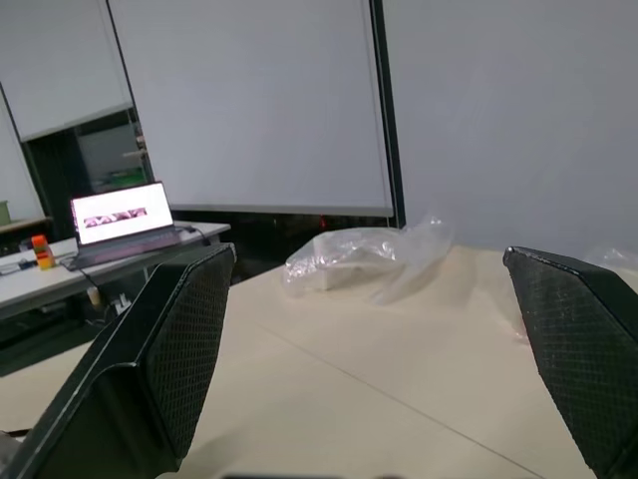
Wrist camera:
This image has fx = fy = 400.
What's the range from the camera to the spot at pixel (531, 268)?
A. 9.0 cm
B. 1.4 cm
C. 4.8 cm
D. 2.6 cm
A. 9.0 cm
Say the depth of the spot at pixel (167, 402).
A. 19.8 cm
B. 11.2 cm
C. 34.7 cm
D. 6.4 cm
D. 6.4 cm
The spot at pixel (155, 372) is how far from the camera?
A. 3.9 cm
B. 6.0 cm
B. 6.0 cm
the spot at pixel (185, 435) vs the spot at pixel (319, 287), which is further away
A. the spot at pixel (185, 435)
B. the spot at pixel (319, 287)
B. the spot at pixel (319, 287)
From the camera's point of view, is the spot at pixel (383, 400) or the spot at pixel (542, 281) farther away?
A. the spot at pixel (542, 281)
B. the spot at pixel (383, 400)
B. the spot at pixel (383, 400)
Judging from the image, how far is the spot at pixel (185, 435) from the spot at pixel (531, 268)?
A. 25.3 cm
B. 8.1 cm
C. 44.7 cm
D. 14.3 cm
B. 8.1 cm
